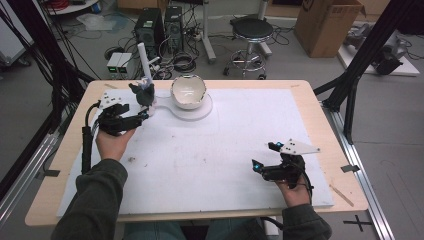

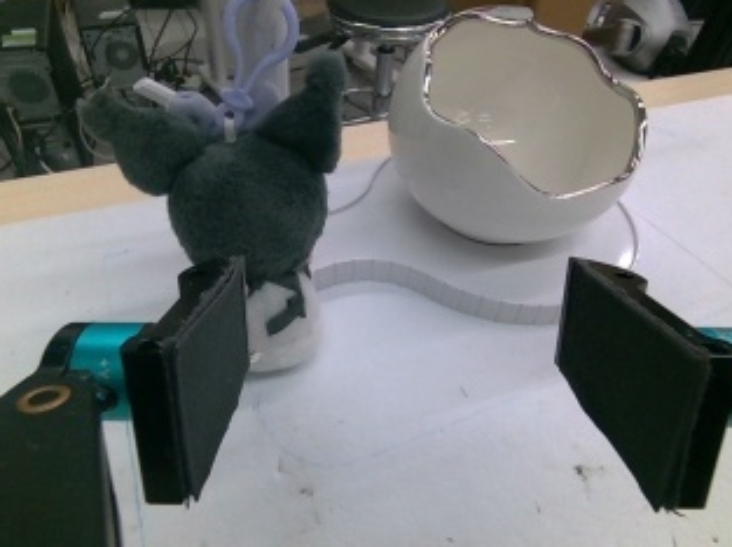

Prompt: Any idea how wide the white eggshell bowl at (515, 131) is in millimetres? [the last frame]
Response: 125

